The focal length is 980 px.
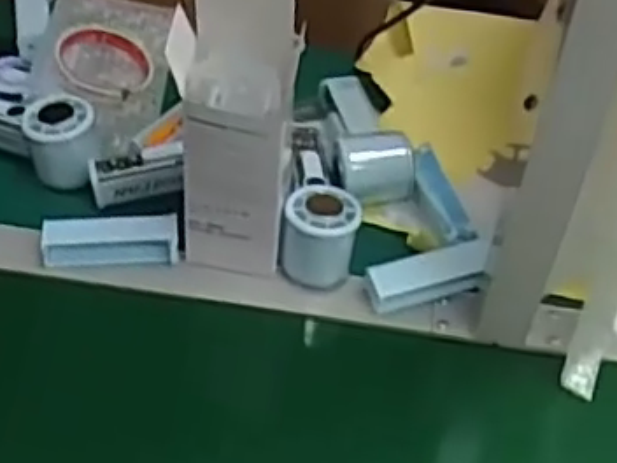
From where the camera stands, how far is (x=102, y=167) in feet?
2.543

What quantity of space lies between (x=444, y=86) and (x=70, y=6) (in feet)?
1.157

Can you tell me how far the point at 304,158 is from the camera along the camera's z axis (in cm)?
79.0

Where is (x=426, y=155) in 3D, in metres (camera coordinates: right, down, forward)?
(0.098, -0.063, 0.813)

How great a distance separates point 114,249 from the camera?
753 millimetres

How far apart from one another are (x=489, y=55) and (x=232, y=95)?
34.5cm

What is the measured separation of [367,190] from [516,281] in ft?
0.508

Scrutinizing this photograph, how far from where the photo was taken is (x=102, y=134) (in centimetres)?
83.7

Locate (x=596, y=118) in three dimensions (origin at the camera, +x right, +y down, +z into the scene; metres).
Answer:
(0.167, -0.066, 0.566)

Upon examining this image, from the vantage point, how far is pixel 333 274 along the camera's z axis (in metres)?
0.744

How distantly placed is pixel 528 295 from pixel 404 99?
0.274 metres

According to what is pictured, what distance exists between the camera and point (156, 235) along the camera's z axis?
75.0 centimetres

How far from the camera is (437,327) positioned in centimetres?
73.1

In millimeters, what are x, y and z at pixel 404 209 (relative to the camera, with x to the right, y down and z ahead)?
(79, -18, 807)

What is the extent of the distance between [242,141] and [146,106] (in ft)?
0.748

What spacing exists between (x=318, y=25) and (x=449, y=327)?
1.069 m

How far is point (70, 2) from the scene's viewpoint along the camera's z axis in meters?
0.913

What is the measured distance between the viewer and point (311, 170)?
2.573 feet

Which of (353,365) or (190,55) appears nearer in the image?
(190,55)

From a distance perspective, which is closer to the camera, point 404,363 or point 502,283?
point 502,283

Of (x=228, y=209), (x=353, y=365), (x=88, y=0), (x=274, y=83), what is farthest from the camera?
(x=88, y=0)

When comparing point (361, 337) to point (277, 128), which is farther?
point (361, 337)

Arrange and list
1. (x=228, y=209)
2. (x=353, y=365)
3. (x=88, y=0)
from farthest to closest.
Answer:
(x=88, y=0), (x=353, y=365), (x=228, y=209)
